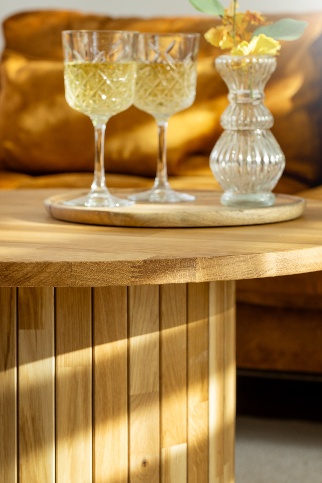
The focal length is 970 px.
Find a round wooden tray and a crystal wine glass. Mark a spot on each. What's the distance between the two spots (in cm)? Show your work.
Round wooden tray: at (175, 212), depth ≈ 106.2 cm
Crystal wine glass: at (99, 92), depth ≈ 110.4 cm
Offset in the image plane ≈ 16.2 cm
Depth offset = 110.4 - 106.2 = 4.2 cm
Straight-line distance = √(offset in the image plane² + depth offset²) = √(16.2² + 4.2²) = 16.7 cm
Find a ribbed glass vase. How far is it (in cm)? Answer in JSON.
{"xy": [246, 134], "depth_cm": 113.8}
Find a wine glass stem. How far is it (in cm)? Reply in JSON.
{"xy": [99, 159], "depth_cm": 112.1}
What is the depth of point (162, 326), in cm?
104.1
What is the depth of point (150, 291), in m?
1.031
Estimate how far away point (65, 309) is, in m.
1.011
